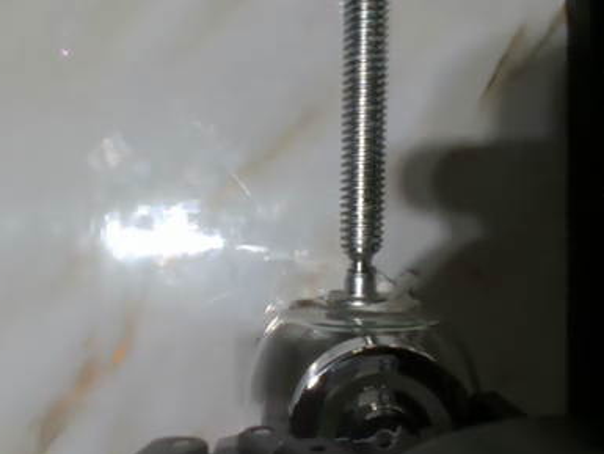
Camera-to-spot at pixel column 50, row 432 range?
27.7 cm.
So how far away from us is the spot at pixel column 123, row 200 in this picture?
27.6 cm.
Tell me the distance between the camera and the spot at pixel column 101, row 91.
27.5 cm.
What's the distance from my viewpoint to the spot at pixel column 505, row 250?
28.3 cm.
What's the as-the-crow-flies distance from the spot at pixel column 7, row 115 to the spot at pixel column 123, row 200?
5.6 cm.
How far away does the spot at pixel column 211, row 227 sit from the point where this was shot?
27.7 cm.
What depth does the camera see the spot at pixel column 311, row 231 at?
27.9 cm.
